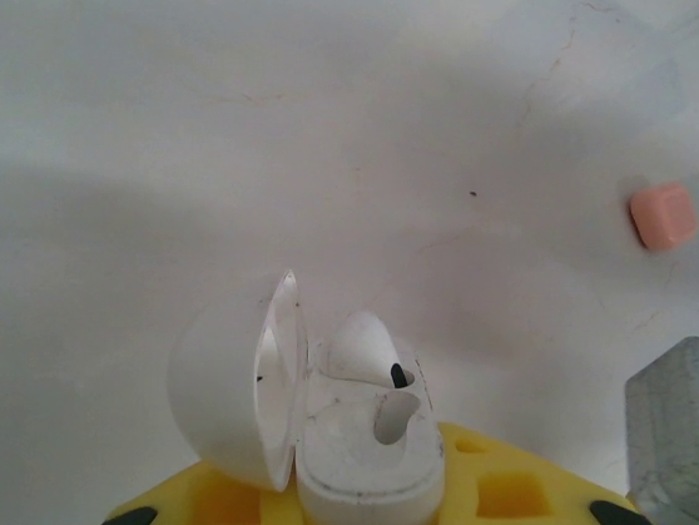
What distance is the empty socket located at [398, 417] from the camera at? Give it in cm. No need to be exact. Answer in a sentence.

It's 7cm away.

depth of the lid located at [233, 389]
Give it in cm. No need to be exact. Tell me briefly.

About 6cm from the camera.

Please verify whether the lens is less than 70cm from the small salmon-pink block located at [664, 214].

yes

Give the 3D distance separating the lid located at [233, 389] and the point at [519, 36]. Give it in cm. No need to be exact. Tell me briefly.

32cm

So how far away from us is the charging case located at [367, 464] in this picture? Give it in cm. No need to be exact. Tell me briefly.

Around 6cm.

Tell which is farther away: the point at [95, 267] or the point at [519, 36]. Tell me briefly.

the point at [519, 36]

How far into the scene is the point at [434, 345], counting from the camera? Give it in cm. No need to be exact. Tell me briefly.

Roughly 20cm from the viewpoint.

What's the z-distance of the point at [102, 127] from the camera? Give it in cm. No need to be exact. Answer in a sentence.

I'd say 16cm.

